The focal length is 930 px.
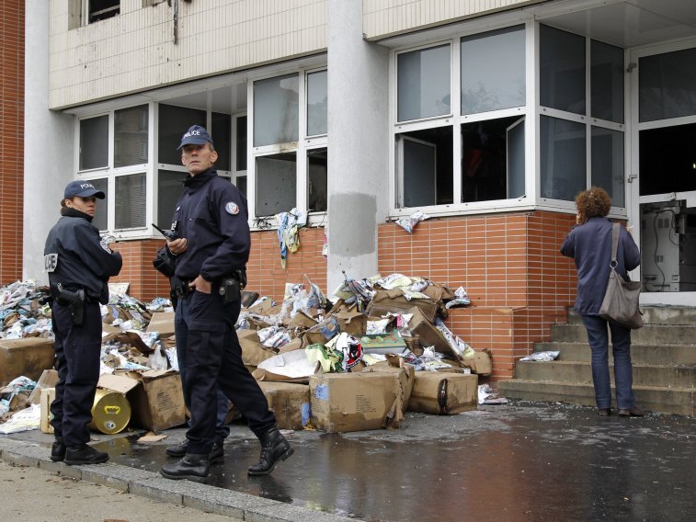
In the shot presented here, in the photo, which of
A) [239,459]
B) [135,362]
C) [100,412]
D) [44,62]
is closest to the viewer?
[239,459]

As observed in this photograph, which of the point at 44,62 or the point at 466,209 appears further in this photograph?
the point at 44,62

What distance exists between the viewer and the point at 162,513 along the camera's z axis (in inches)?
203

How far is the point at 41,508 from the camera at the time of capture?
528 centimetres

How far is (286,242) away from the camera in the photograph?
1267cm

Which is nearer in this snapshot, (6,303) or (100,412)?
(100,412)

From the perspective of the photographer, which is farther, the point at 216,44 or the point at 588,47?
the point at 216,44

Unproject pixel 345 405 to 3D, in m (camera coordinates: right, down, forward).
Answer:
(-0.02, 1.16, 7.50)

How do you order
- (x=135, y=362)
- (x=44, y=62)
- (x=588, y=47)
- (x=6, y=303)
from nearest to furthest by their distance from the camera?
(x=135, y=362), (x=588, y=47), (x=6, y=303), (x=44, y=62)

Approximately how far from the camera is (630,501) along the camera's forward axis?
511cm

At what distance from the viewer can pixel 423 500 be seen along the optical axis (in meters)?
5.21

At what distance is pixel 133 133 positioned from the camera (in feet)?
50.5

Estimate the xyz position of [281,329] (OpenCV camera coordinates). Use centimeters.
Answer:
(-71, 74, 1005)

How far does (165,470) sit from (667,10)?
7.39 m

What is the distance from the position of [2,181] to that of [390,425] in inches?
446

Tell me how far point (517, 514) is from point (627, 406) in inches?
146

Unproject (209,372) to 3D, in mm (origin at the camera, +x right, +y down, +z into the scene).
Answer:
(-857, 690, 5767)

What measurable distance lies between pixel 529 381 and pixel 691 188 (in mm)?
3230

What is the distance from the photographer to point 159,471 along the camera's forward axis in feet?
19.7

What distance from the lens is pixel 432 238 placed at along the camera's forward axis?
11.0 meters

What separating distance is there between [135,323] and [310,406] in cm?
484

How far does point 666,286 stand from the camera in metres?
11.0

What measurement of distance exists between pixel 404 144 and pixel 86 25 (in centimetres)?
682
